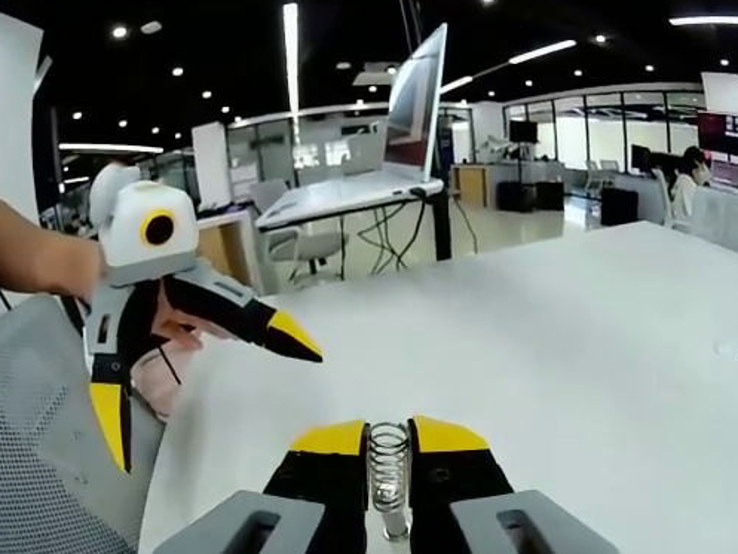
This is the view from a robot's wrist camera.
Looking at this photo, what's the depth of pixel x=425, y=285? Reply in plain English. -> Relative to the camera, pixel x=425, y=285 sits at a depth of 47.7 cm.
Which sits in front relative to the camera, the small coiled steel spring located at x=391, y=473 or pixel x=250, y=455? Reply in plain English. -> In the comparison between the small coiled steel spring located at x=391, y=473 and pixel x=250, y=455, the closer to the camera is the small coiled steel spring located at x=391, y=473.
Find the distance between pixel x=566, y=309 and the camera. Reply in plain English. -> Relative to the camera, pixel x=566, y=309 sits at a depth of 34.7 cm.
